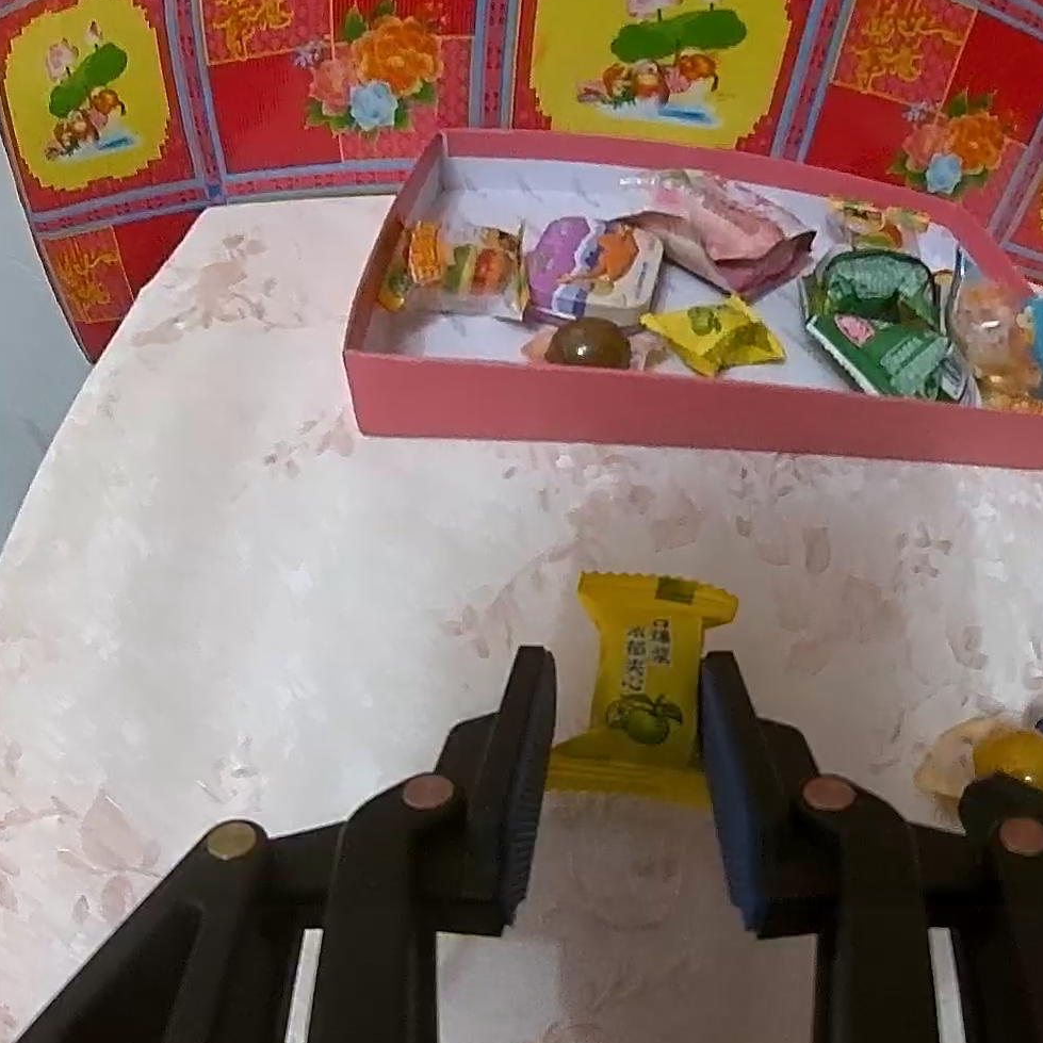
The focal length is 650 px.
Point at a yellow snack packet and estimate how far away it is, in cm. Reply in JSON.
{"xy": [642, 740], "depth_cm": 11.2}
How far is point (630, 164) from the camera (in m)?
0.287
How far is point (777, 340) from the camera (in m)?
0.230
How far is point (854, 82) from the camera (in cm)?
25.5
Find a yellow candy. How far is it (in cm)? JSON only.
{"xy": [1027, 755], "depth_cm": 13.0}
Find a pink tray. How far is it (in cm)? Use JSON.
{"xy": [406, 394], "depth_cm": 17.5}
